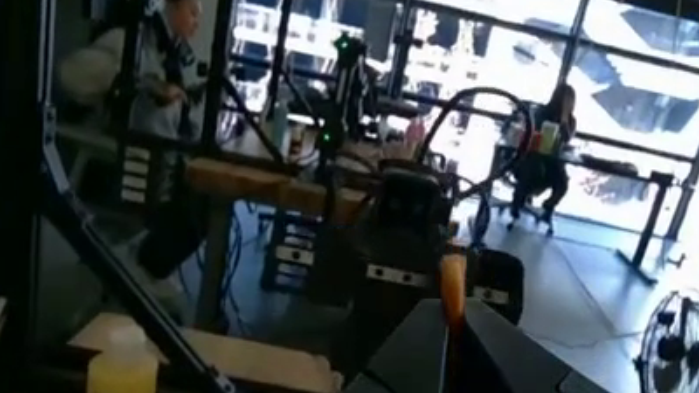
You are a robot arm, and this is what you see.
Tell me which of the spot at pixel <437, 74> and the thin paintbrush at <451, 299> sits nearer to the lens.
The thin paintbrush at <451, 299>.
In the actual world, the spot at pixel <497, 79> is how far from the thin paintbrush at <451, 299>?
4.63m.
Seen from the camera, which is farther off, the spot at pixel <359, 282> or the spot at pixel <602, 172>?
The spot at pixel <602, 172>.
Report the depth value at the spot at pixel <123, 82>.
1.86m.
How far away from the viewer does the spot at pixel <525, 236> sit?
4.52m.
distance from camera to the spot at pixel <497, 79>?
4.48m.
